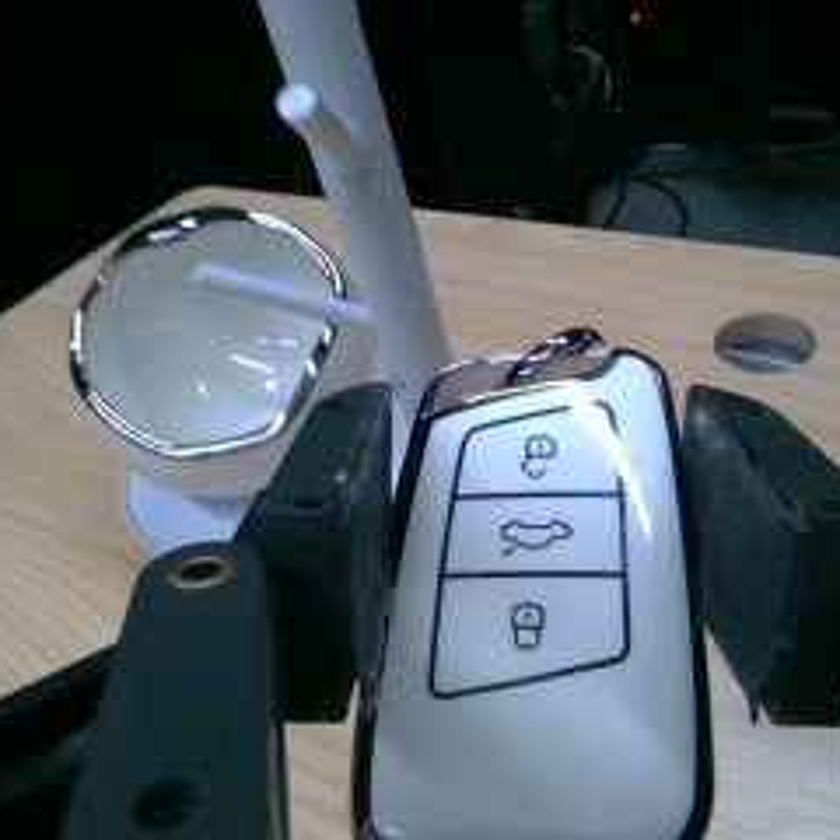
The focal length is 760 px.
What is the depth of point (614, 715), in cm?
8.2
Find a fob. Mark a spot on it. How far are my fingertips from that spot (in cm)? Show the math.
Where the fingertips would meet: at (534, 463), depth ~ 11.2 cm
Fob: at (533, 736), depth ~ 8.1 cm
Ahead = object depth - fingertip depth = 8.1 - 11.2 = -3.1 cm
Right of the fingertips ~ -0.2 cm
Down from the fingertips ~ 2.7 cm
Distance = sqrt(ahead**2 + right**2 + down**2) = sqrt((-3.1)**2 + (-0.2)**2 + 2.7**2) = 4.1 cm
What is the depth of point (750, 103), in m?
1.552
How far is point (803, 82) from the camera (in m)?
2.004
